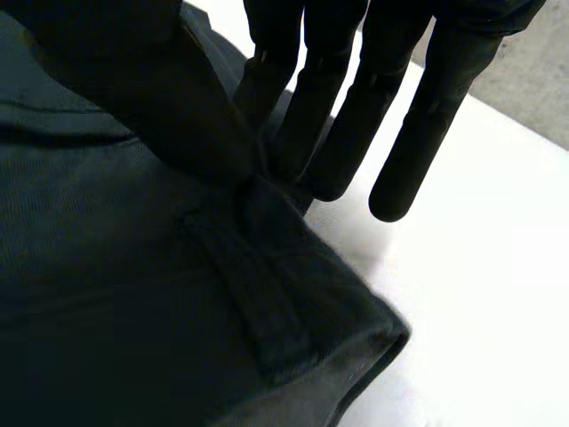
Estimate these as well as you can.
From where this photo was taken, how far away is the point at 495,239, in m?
0.241 m.
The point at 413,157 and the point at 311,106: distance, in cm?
4.3 cm.
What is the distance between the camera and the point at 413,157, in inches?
4.8 in.
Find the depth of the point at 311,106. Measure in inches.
5.3 in.
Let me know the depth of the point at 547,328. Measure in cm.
19.5 cm.
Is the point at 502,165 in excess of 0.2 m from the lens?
Yes.
